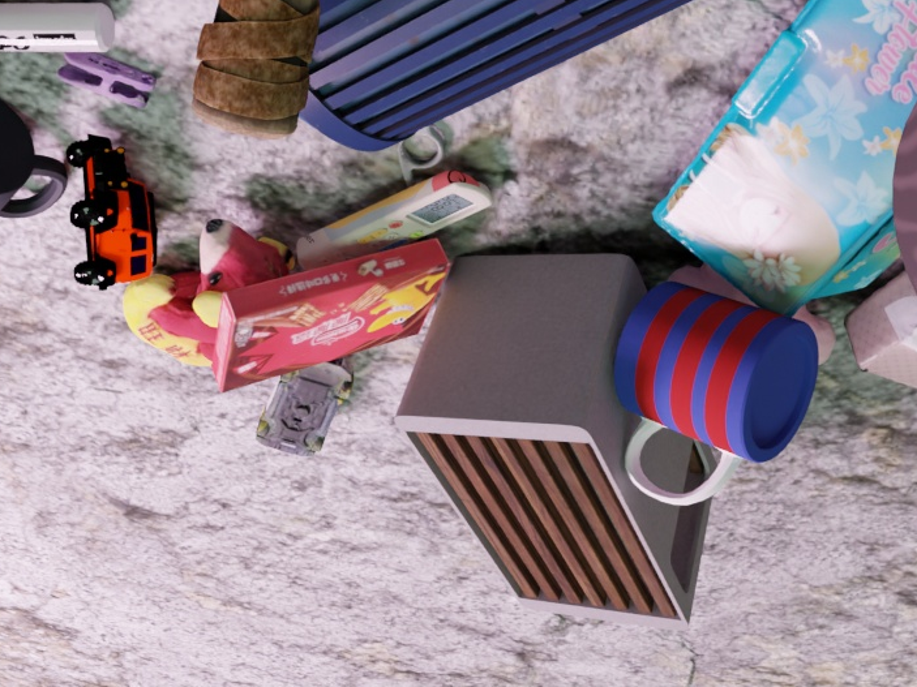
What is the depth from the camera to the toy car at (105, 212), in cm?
69.1
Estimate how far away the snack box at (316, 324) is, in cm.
70.1
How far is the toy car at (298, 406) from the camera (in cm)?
81.9
